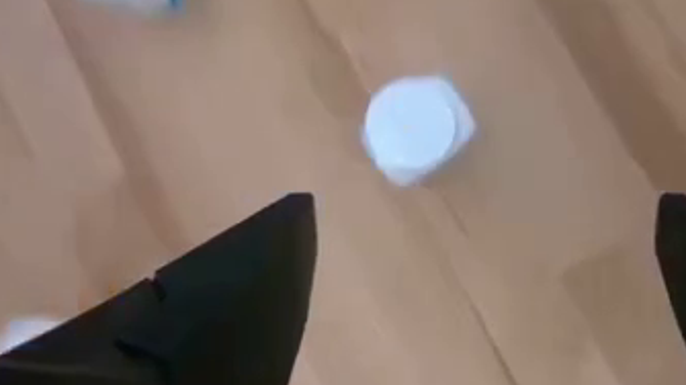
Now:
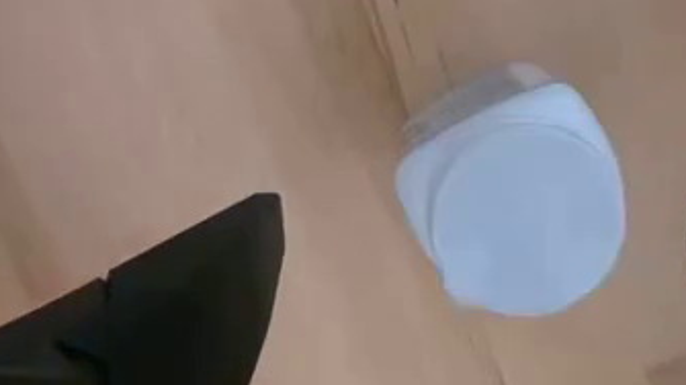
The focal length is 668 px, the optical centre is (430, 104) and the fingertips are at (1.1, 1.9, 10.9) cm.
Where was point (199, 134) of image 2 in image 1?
[269, 163]
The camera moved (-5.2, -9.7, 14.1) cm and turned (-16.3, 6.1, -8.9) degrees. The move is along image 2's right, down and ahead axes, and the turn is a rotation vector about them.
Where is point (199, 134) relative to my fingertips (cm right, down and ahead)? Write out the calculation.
Match in image 1: (269, 163)
Lens distortion: small
Corrected for the turn = (269, 163) rotated by (16.3, -6.1, 8.9) degrees = (195, -63)
Disparity in y = -63 - 134 = -197 px
Pixels from centre = -63 - 104 = -167 px
Depth = (focal length * move down - pixels from centre * move ahead) / disparity = (668 * (-9.7) - (-167) * 14.1) / (-197) = (-6479.6 - (-2354.7)) / (-197) = -4124.9 / (-197) = 20.9 cm
Right of the camera = (x - centre x) * depth / focal length = (199 - 430) * 20.9 / 668 = -7.2 cm
Down from the camera = (y - centre y) * depth / focal length = (134 - 104) * 20.9 / 668 = 0.9 cm
Offset = (right, down, depth) - fingertips = (-7.2, 0.9, 20.9) - (1.1, 1.9, 10.9) = (-8.3, -1.0, 10.0) cm
Between the fingers? no
